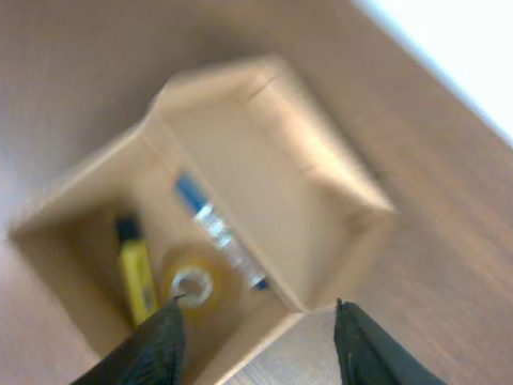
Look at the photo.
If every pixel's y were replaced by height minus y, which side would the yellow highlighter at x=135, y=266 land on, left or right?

left

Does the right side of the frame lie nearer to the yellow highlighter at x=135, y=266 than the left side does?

no

